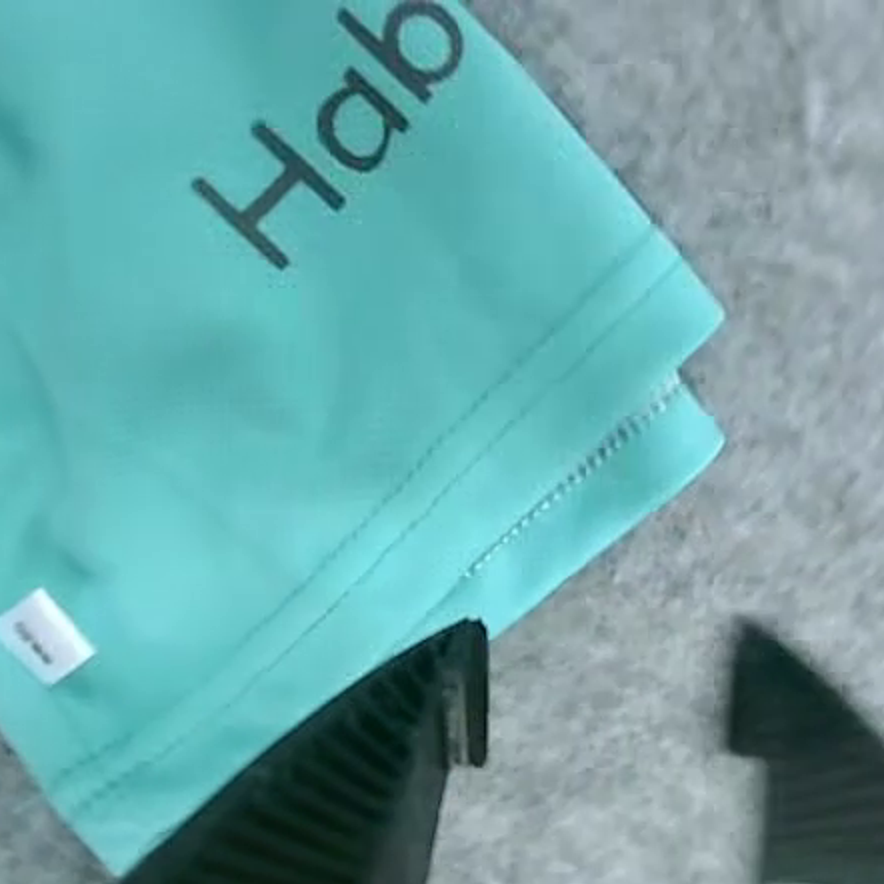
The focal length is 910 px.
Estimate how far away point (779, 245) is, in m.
0.162
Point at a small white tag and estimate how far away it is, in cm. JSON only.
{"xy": [39, 637], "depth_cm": 16.5}
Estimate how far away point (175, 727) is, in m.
0.168
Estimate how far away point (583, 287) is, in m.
0.155
